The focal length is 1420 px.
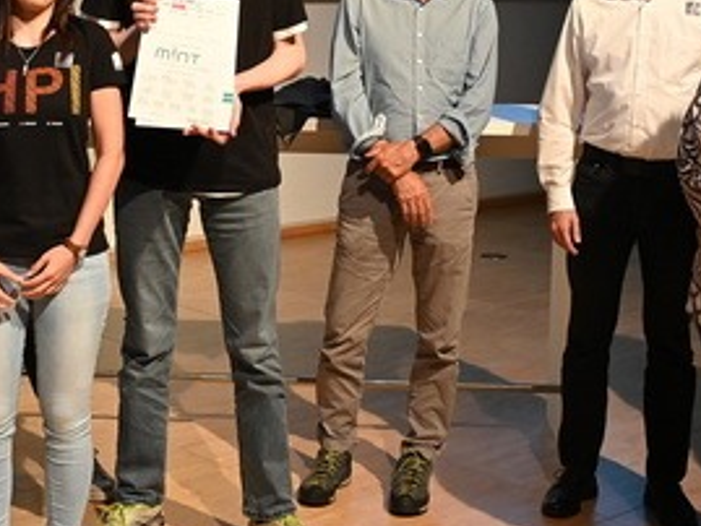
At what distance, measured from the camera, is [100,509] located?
3.46 meters

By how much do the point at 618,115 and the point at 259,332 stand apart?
976 millimetres

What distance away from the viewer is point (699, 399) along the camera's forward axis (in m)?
4.70

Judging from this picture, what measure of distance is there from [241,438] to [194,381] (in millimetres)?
1516

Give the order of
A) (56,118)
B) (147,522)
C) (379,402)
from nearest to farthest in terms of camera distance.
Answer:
(56,118)
(147,522)
(379,402)

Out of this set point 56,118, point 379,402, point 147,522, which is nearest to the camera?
point 56,118

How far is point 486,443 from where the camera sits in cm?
418

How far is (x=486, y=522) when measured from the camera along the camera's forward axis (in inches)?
140

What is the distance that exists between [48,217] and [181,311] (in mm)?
2911

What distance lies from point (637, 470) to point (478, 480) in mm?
457

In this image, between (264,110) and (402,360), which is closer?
(264,110)

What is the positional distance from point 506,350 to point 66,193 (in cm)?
280

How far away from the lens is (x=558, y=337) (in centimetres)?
434

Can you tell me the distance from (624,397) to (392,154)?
5.73 ft

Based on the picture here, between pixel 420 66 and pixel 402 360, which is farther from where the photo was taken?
pixel 402 360

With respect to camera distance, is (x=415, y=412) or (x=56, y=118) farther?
(x=415, y=412)

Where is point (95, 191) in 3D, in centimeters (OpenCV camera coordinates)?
(-49, -14, 273)

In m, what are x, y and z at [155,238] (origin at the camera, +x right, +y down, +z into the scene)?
(-0.41, -0.05, 2.96)

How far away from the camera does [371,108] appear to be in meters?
3.40

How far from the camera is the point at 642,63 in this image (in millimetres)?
3287

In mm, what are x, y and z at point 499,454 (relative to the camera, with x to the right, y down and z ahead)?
(414, 536, 4090)

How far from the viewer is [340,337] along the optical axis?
3571 millimetres

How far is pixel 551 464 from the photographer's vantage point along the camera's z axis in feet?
13.2
